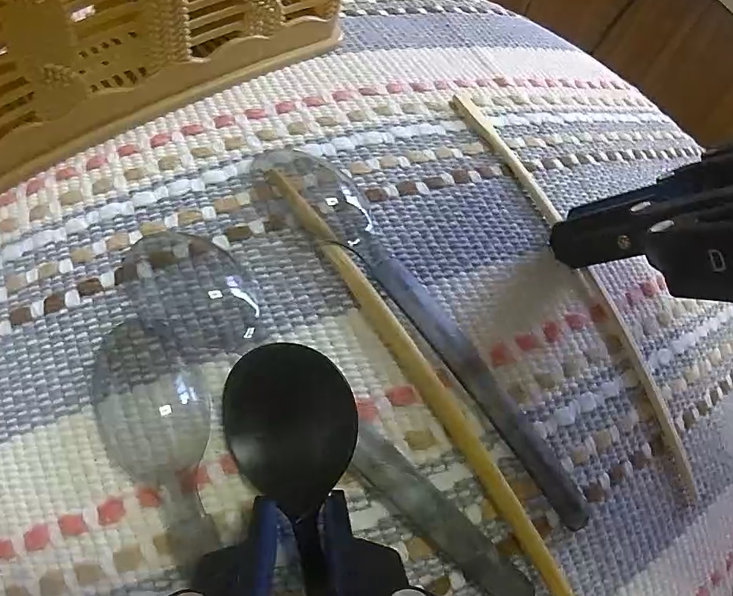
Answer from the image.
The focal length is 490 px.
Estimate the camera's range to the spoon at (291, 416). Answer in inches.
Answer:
Approximately 4.9 in.
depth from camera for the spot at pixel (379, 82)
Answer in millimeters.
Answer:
It's roughly 207 mm from the lens.
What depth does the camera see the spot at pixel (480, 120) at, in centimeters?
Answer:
About 20.6 cm.
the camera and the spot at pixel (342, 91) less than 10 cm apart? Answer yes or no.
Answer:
no
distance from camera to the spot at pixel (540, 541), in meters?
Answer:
0.128 m, roughly.
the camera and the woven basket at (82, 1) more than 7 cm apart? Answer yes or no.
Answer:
yes
